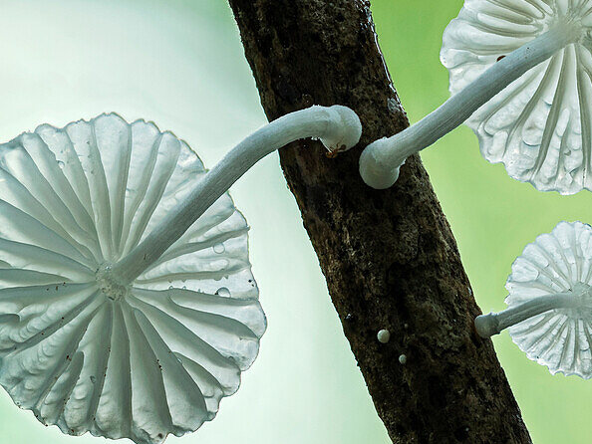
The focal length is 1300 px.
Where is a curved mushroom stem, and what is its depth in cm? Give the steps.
Position in the image: (229, 170)
Opposite edges: (98, 276), (341, 105)
Apparent size = sqrt((341 - 98)**2 + (276 - 105)**2) = 297 px
Physical size ~ 1.6 cm
Distance = focal length * physical size / apparent size = 1300 * 1.6 / 297 = 7.0 cm
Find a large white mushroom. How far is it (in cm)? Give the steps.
Position in the image: (119, 271)
Opposite edges: (10, 392), (336, 107)
Apparent size = sqrt((336 - 10)**2 + (392 - 107)**2) = 433 px
Physical size ~ 2.5 cm
Distance = focal length * physical size / apparent size = 1300 * 2.5 / 433 = 7.5 cm
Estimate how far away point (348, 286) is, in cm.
7.8
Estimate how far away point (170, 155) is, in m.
0.07
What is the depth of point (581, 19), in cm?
7.9
